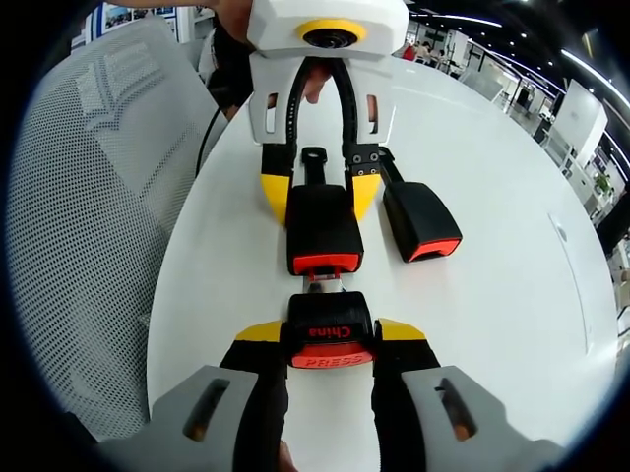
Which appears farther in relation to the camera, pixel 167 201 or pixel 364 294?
pixel 167 201

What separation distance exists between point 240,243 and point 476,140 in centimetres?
43.0

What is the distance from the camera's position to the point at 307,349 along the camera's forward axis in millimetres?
99

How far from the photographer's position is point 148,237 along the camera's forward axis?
150mm

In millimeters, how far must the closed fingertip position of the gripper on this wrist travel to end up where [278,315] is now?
35

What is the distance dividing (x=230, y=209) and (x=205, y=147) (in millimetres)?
133

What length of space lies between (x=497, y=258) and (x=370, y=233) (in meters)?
0.149

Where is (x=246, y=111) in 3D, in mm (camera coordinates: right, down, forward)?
(-127, -208, 289)

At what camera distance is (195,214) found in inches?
6.79

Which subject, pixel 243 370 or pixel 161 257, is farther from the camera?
pixel 161 257

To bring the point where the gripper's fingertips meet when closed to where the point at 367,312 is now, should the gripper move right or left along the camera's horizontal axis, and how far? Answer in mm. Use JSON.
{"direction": "right", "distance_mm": 22}

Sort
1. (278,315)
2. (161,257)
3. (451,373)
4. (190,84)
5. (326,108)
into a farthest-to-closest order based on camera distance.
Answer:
(326,108)
(190,84)
(161,257)
(278,315)
(451,373)

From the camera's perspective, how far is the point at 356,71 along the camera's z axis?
0.098 metres

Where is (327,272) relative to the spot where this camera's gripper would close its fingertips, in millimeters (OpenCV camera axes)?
(-1, -37, 10)

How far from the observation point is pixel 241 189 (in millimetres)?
192

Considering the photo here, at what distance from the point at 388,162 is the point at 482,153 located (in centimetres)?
22.6

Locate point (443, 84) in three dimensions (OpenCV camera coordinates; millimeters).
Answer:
(458, -572, 528)

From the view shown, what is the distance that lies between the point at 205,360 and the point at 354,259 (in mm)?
125

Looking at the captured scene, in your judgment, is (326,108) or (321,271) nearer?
(321,271)

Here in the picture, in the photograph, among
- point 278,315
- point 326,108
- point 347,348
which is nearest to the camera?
point 347,348

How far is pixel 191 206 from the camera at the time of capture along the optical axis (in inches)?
7.01

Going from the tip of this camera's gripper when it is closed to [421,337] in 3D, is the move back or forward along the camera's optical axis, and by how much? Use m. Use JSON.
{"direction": "back", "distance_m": 0.045}

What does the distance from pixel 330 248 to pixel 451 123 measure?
38.1cm

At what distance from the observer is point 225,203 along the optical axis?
0.596 feet

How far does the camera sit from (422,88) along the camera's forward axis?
0.428 metres

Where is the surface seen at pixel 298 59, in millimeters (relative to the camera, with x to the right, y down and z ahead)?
(-14, -103, 89)

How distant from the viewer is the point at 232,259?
0.151m
